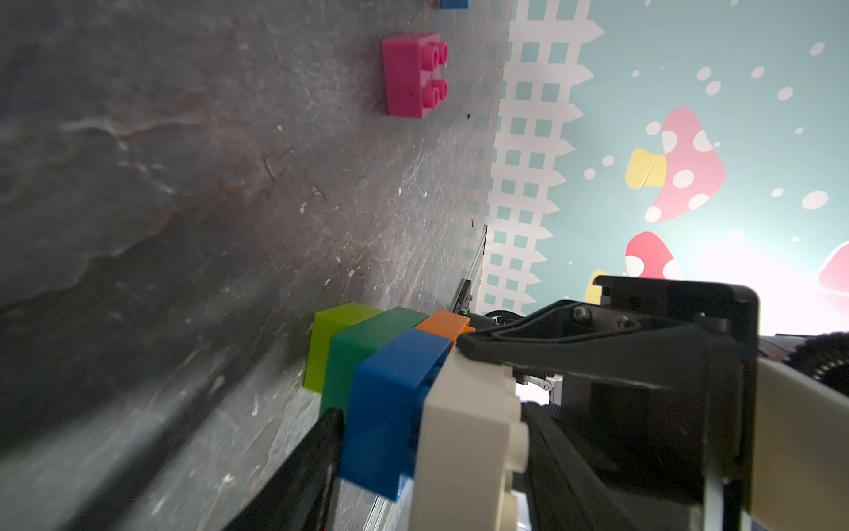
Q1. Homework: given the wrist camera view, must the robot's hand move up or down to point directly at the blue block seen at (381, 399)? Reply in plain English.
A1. It's up.

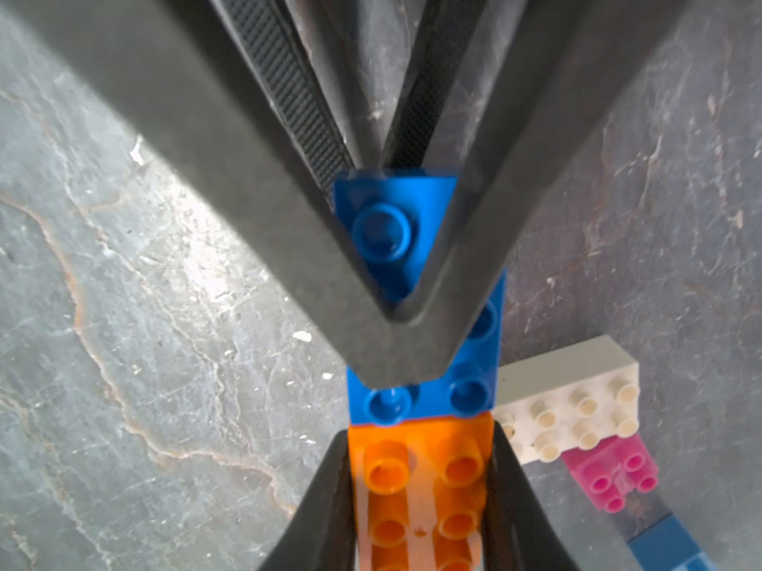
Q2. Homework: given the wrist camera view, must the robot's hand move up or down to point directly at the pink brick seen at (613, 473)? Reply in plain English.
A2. It's down.

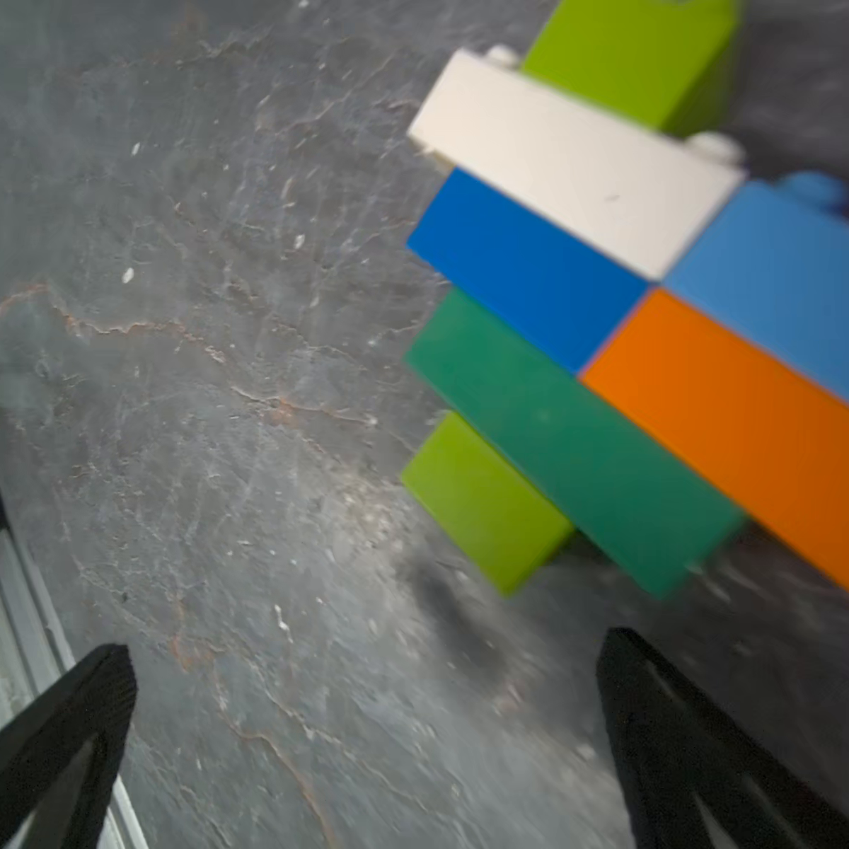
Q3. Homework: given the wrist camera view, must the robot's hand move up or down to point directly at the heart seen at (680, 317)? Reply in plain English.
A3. It's up.

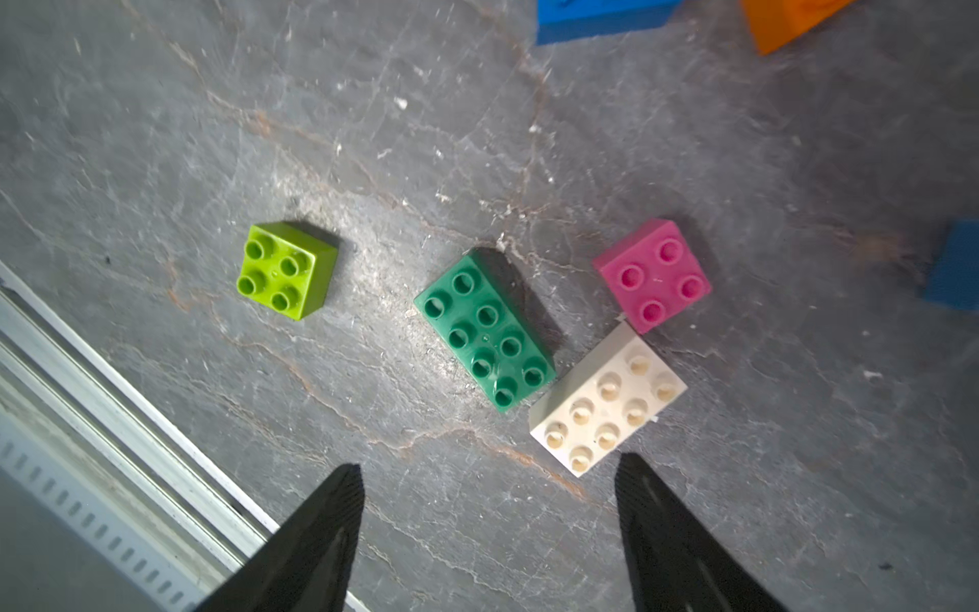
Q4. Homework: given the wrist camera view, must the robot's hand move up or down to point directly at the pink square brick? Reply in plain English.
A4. It's up.

